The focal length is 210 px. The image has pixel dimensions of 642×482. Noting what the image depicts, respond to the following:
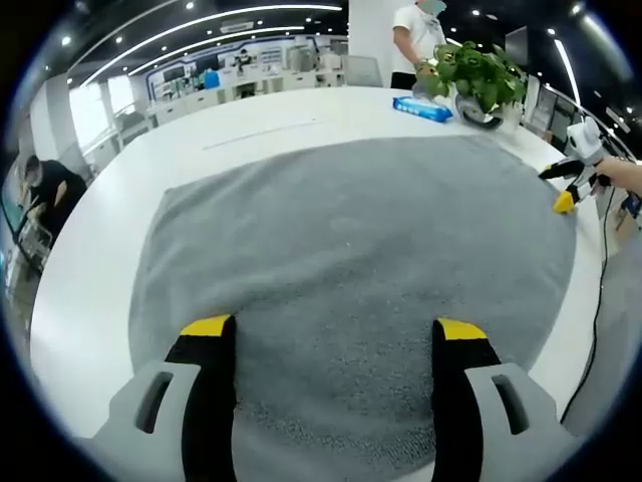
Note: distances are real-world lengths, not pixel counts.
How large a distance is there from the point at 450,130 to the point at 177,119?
3.343ft

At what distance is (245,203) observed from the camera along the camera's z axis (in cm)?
20.3

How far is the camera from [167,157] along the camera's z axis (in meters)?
0.333

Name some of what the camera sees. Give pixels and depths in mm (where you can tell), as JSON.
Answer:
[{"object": "white round table", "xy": [101, 261]}, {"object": "grey towel", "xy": [351, 251], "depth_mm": 159}, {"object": "cable", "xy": [601, 292]}]

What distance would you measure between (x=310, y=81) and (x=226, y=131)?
2481 millimetres

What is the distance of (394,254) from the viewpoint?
0.157m

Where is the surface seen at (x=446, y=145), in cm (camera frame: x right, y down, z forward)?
(22.4, -16.8, 33.4)

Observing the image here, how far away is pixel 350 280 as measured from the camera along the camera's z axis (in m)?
0.142

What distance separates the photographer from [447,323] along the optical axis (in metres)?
0.100

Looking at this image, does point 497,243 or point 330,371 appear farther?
point 497,243

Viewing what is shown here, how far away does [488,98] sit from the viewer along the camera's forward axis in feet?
1.225

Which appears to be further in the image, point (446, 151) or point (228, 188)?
point (446, 151)

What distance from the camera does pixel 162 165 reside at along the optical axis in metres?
0.306

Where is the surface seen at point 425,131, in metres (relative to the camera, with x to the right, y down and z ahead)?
(0.209, -0.222, 0.389)

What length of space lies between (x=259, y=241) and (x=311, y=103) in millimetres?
541

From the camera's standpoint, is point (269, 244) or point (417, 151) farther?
point (417, 151)

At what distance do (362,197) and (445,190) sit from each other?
0.351ft

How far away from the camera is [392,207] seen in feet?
0.645
